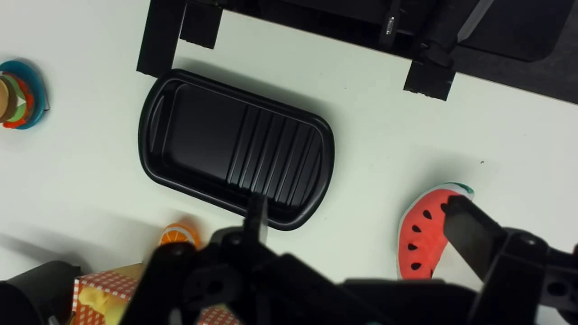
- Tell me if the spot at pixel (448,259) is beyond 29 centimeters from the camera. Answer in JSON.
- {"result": true}
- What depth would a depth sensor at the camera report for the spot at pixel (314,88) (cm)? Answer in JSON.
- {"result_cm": 40.9}
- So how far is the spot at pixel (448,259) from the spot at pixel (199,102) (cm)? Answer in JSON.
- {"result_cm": 37.8}
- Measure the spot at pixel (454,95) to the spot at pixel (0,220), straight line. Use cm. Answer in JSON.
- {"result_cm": 70.6}
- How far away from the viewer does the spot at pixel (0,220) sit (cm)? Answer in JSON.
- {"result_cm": 54.5}
